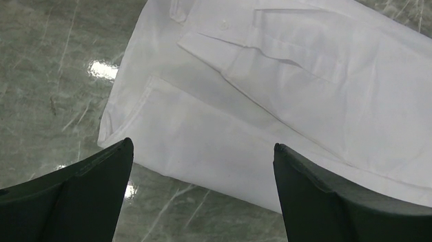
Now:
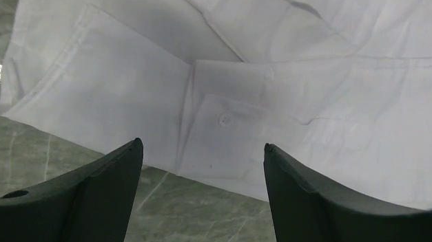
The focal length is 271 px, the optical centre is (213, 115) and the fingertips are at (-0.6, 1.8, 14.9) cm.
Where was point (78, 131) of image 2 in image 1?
[145, 155]
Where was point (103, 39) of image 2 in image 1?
[160, 94]
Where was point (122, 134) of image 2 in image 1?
[172, 157]
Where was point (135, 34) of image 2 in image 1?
[179, 90]
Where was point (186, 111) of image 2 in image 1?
[215, 138]
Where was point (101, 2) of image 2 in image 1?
[160, 73]
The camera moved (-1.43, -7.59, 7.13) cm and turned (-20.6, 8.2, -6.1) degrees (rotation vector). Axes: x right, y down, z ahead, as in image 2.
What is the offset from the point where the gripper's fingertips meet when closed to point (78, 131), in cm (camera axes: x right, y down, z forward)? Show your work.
Same point in image 1: (145, 155)
Lens distortion: small
Without the rotation = (145, 155) rotated by (20.6, -8.2, 6.1) degrees = (101, 46)
Disparity in y = 46 - 131 = -85 px
Pixels from centre = 46 - 115 = -69 px
Depth = (focal length × move down - pixels from centre × move ahead) / disparity = (271 × (-7.59) - (-69) × 7.13) / (-85) = (-2056.89 - (-491.97)) / (-85) = -1564.92 / (-85) = 18.4 cm
Right of the camera = (x - centre x) × depth / focal length = (78 - 213) × 18.4 / 271 = -9.2 cm
Down from the camera = (y - centre y) × depth / focal length = (131 - 115) × 18.4 / 271 = 1.1 cm
Offset = (right, down, depth) - fingertips = (-9.2, 1.1, 18.4) - (-0.6, 1.8, 14.9) = (-8.6, -0.7, 3.5) cm
Between the fingers? no
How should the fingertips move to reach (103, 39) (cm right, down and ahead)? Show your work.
Same point in image 1: (160, 94)
Lens distortion: small
Without the rotation = (160, 94) rotated by (20.6, -8.2, 6.1) degrees = (118, -24)
Disparity in y = -24 - 39 = -63 px
Pixels from centre = -24 - 115 = -139 px
Depth = (focal length × move down - pixels from centre × move ahead) / disparity = (271 × (-7.59) - (-139) × 7.13) / (-63) = (-2056.89 - (-991.07)) / (-63) = -1065.82 / (-63) = 16.9 cm
Right of the camera = (x - centre x) × depth / focal length = (103 - 213) × 16.9 / 271 = -6.9 cm
Down from the camera = (y - centre y) × depth / focal length = (39 - 115) × 16.9 / 271 = -4.7 cm
Offset = (right, down, depth) - fingertips = (-6.9, -4.7, 16.9) - (-0.6, 1.8, 14.9) = (-6.3, -6.5, 2.0) cm
Between the fingers? no
